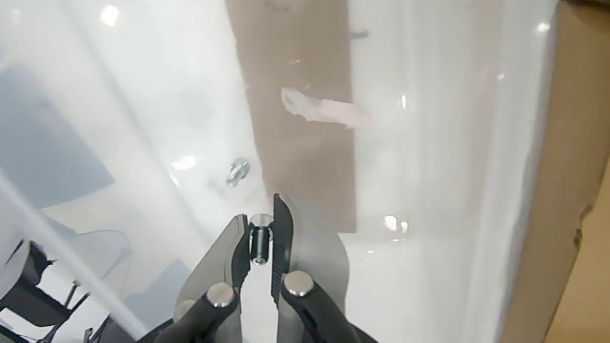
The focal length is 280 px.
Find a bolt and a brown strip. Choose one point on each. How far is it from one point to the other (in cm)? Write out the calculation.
Bolt: at (258, 245), depth ≈ 11.7 cm
Brown strip: at (294, 57), depth ≈ 14.2 cm
Offset across the image ≈ 9.6 cm
Depth offset = 14.2 − 11.7 = 2.5 cm
Total distance = √(offset across the image² + depth offset²) = √(9.6² + 2.5²) = 9.9 cm
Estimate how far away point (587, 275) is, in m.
0.190
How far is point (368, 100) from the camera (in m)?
0.150
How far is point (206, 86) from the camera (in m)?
0.159
